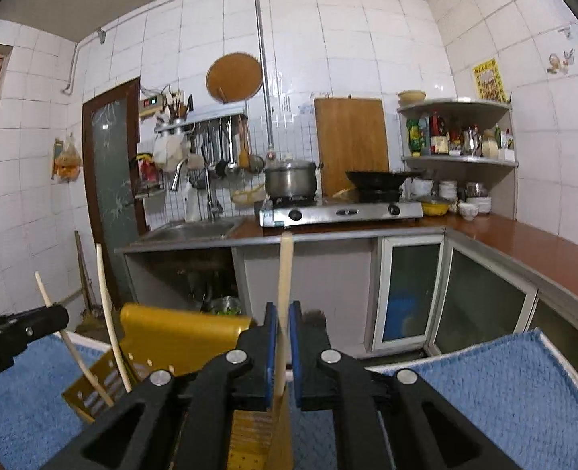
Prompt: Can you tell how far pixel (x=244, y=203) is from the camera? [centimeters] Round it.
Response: 145

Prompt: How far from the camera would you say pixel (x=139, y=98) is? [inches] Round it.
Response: 53

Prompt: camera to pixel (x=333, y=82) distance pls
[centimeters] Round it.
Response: 132

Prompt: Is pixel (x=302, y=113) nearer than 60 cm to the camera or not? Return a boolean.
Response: False

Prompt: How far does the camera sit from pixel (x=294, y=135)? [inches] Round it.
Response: 55

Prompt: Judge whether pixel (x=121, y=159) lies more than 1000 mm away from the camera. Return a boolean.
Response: True

